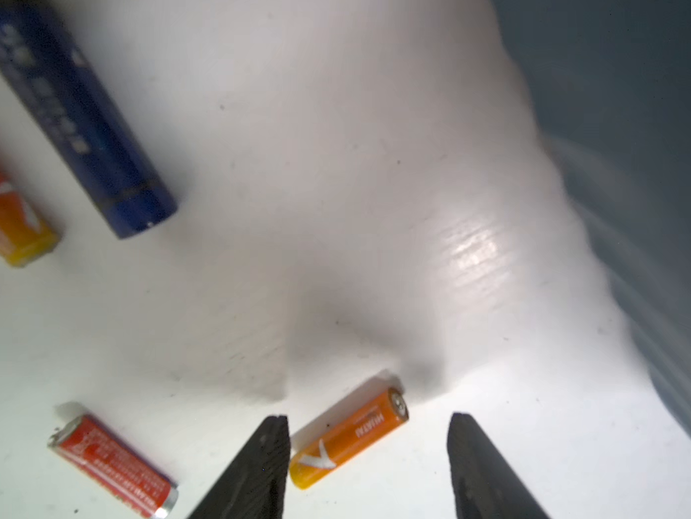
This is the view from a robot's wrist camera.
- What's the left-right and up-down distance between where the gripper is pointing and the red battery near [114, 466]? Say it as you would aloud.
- Eight centimetres left / two centimetres down
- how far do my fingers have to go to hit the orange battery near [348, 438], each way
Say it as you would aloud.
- One centimetre left / one centimetre down / zero centimetres forward
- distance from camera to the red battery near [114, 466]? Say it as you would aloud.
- Ten centimetres
